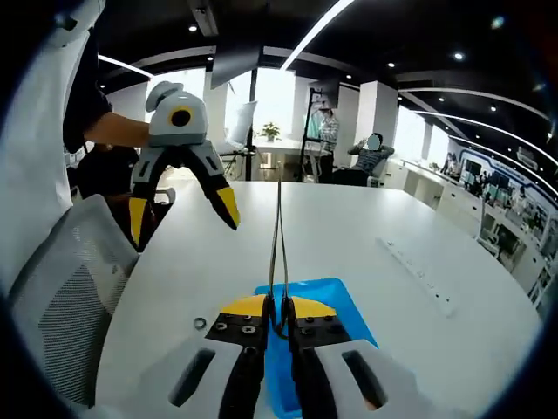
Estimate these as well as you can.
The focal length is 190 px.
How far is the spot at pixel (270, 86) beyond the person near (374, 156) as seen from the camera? 4.3 feet
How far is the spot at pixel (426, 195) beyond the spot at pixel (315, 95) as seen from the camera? 2.5 feet
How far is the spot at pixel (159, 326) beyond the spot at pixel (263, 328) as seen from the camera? 0.3 feet
